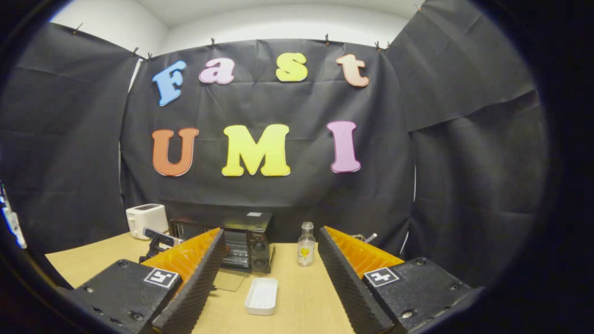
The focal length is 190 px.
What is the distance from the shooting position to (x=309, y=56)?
1.003 metres

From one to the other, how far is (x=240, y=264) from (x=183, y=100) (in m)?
1.050

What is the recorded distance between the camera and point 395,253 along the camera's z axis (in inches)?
34.67

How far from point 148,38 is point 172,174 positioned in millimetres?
1740

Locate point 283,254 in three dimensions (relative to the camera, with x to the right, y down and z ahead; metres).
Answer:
(-0.040, 0.401, 0.677)

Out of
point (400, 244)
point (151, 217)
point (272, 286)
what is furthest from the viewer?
point (400, 244)

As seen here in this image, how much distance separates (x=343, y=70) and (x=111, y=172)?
1543 millimetres

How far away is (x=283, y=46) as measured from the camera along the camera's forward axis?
0.997 meters

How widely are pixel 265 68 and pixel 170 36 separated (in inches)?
62.29

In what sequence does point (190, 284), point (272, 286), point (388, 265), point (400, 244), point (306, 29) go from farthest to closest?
point (306, 29)
point (400, 244)
point (272, 286)
point (388, 265)
point (190, 284)

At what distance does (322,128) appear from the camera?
0.965 metres

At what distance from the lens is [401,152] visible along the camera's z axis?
924 mm

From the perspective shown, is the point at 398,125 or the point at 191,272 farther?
the point at 398,125

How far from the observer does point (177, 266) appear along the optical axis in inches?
2.97

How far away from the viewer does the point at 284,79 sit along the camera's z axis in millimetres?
979

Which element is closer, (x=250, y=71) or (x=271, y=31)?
(x=250, y=71)

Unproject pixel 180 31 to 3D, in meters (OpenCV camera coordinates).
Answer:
(-1.241, -1.747, 1.231)

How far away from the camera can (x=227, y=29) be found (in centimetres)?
124.0

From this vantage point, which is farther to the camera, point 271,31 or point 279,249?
point 271,31

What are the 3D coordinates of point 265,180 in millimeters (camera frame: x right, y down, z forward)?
(-157, 75, 927)

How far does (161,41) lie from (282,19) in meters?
1.404

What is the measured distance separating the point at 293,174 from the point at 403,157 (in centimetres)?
62.3

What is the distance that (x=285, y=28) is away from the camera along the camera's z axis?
1.194m
